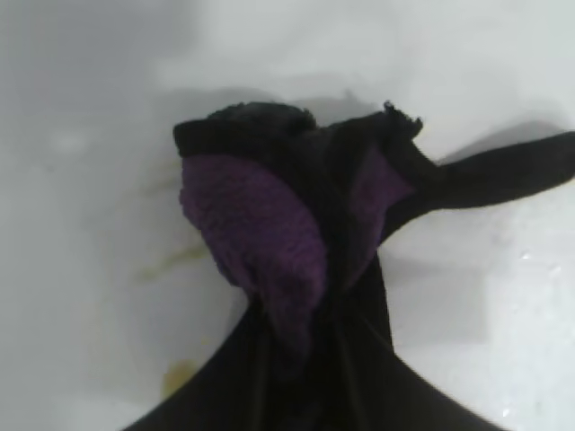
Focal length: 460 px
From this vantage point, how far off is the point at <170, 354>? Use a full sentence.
Relative to the camera, the point at <170, 354> sits at a depth of 14.3cm.
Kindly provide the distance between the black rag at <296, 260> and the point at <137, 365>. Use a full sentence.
The black rag at <296, 260> and the point at <137, 365> sit about 7.4cm from each other.
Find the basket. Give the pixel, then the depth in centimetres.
I can't tell, because I don't see any basket.
